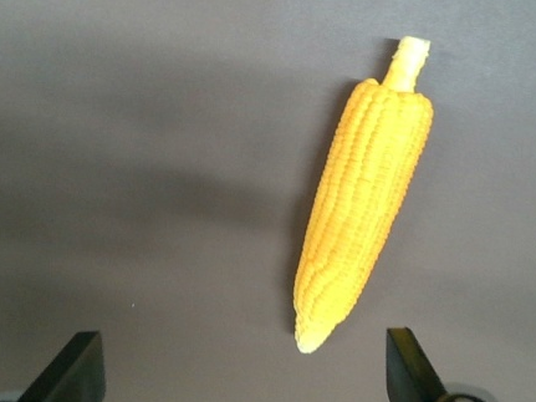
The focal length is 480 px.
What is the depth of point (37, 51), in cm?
30.2
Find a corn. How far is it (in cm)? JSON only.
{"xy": [387, 120], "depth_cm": 25.7}
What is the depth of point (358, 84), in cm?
29.6
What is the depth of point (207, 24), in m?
0.29
